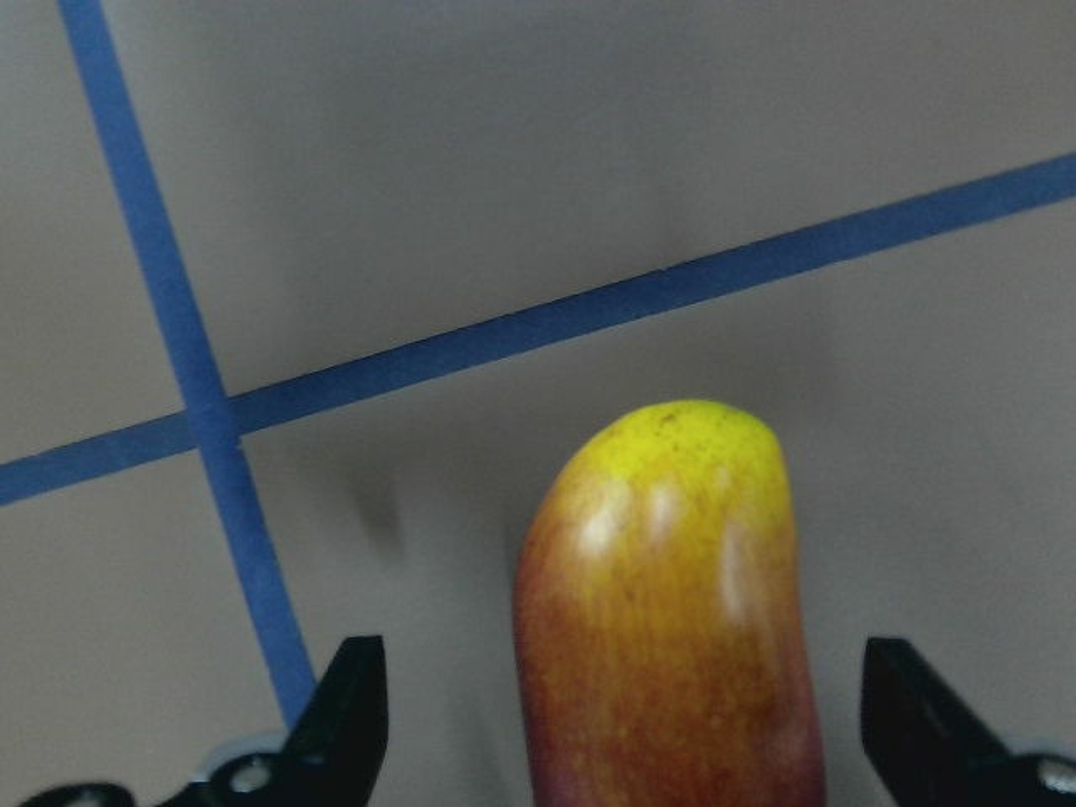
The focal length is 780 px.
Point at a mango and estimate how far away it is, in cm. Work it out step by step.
Pixel: (664, 622)
Endpoints: (516, 630), (799, 597)
Apparent size = sqrt((799 - 516)**2 + (630 - 597)**2) = 285 px
Real size ~ 6.0 cm
Distance = focal length * real size / apparent size = 780 * 6.0 / 285 = 16.4 cm
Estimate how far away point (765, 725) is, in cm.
15.3
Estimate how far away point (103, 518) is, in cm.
18.6
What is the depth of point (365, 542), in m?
0.19
